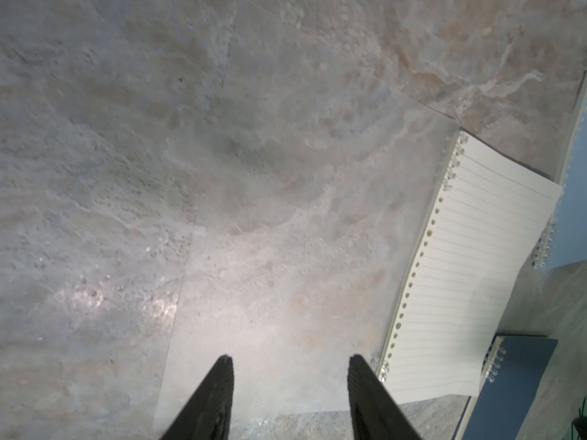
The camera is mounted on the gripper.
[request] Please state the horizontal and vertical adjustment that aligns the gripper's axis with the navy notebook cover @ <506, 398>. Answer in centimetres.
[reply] right 30 centimetres, down 28 centimetres
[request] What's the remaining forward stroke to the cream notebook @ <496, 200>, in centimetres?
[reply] 17 centimetres
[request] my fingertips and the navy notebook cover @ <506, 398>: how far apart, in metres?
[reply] 0.43 metres
